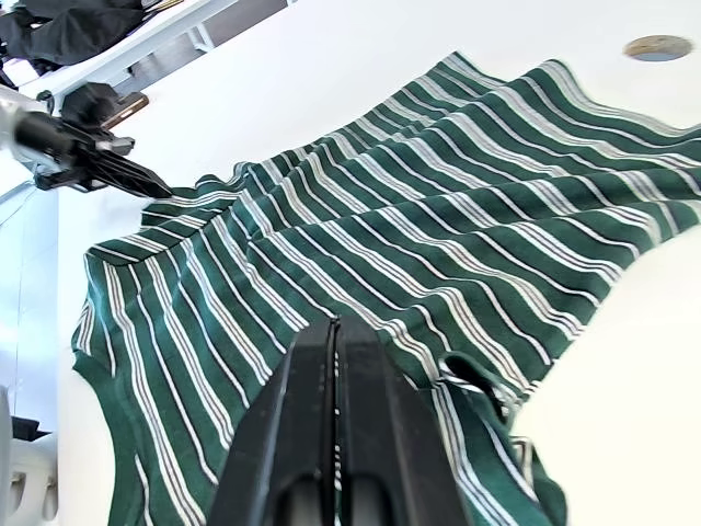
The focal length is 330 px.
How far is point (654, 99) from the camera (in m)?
0.26
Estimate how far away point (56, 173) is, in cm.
33.7
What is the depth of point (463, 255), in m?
0.22
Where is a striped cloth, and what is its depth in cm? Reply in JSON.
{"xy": [471, 218], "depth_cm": 24.1}
